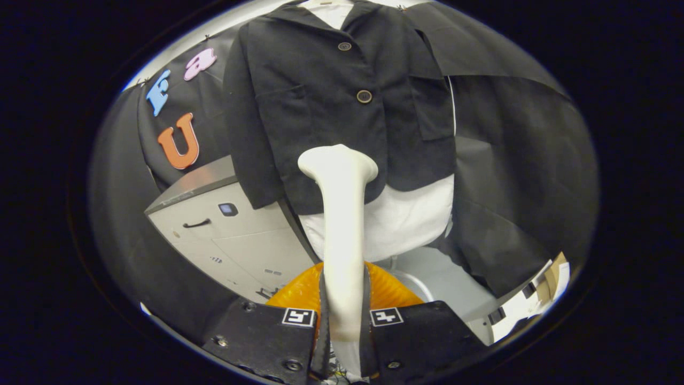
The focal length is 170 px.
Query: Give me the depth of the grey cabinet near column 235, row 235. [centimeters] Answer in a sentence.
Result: The distance between the lens and the grey cabinet near column 235, row 235 is 35.5 centimetres.
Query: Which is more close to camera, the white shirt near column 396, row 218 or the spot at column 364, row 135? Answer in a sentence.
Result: Between the white shirt near column 396, row 218 and the spot at column 364, row 135, the one closer to the camera is the spot at column 364, row 135.
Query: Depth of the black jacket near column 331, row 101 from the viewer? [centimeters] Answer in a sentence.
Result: From the lens, the black jacket near column 331, row 101 is about 22.7 centimetres away.
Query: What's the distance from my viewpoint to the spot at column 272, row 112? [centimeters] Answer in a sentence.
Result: In camera coordinates, the spot at column 272, row 112 has a depth of 21.6 centimetres.
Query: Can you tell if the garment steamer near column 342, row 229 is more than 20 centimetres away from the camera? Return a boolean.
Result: false
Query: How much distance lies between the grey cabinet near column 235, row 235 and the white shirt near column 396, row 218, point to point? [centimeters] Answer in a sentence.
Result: The white shirt near column 396, row 218 lies at a distance from the grey cabinet near column 235, row 235 of about 38.5 centimetres.
